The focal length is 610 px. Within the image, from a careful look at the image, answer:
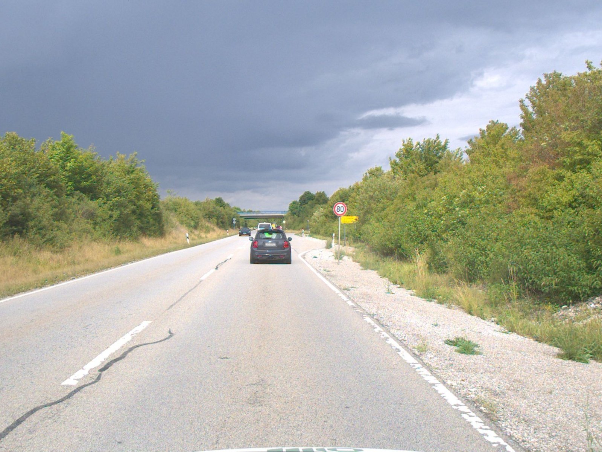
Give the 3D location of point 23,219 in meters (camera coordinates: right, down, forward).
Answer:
(-12.24, -0.28, 26.48)

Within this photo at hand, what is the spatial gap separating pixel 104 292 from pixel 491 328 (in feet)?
28.8

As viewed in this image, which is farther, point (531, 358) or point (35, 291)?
point (35, 291)

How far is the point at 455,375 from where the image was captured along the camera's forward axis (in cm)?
649

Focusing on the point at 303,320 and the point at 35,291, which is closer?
the point at 303,320

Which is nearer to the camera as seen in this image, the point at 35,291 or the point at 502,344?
the point at 502,344

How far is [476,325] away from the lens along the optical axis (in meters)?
10.7

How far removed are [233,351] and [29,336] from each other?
10.2 ft

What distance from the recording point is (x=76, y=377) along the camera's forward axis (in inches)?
242

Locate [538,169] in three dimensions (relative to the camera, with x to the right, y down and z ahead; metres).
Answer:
(6.49, -1.47, 16.80)

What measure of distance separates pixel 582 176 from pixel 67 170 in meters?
31.3

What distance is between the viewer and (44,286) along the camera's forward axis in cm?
1590

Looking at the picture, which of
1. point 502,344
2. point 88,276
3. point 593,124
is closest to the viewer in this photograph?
point 502,344

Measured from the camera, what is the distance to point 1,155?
2594 cm

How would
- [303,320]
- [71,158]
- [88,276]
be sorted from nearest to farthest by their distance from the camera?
[303,320]
[88,276]
[71,158]

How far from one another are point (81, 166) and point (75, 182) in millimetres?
1066

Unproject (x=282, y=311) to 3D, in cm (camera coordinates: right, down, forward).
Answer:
(-34, 147, 1096)

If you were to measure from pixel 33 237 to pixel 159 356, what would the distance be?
69.3 feet

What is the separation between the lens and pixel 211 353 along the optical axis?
739 centimetres

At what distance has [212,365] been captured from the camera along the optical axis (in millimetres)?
6772

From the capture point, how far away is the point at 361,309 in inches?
448

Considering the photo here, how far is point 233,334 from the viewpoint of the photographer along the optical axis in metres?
8.69

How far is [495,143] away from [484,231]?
393 inches
